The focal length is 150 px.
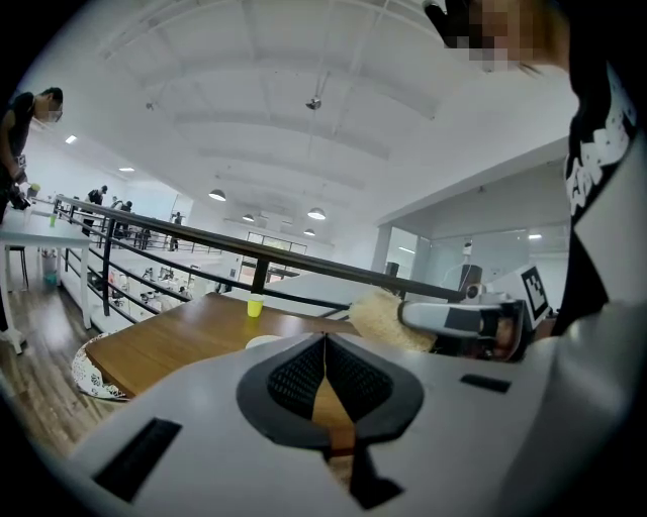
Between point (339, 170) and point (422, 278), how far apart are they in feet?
11.79

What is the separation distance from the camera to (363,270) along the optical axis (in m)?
0.81

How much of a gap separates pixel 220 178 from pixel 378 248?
5.35 metres

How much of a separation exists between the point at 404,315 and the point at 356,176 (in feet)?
13.96

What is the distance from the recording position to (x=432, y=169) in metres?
1.67

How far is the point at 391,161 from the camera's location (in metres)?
2.84

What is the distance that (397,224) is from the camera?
135.47 inches

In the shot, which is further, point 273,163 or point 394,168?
point 273,163

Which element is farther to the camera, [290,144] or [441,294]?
[290,144]

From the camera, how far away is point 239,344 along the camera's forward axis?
360 mm

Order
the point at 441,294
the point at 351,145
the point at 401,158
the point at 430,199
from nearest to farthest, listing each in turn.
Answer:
the point at 441,294, the point at 430,199, the point at 401,158, the point at 351,145

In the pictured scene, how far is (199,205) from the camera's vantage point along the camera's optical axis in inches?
174.82

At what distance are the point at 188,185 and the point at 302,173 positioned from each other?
3890mm

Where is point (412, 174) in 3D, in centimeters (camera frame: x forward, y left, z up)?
(209.7, -149.3, 135.8)

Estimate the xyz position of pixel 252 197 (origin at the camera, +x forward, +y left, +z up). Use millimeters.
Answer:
(4578, 2249, 1965)

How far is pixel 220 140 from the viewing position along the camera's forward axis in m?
3.01

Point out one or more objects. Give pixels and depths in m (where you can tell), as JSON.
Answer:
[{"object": "sponge", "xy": [382, 317]}, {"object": "plate", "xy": [262, 341]}, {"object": "cup", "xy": [253, 304], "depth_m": 0.550}]

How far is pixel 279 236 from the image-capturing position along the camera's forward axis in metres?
5.33
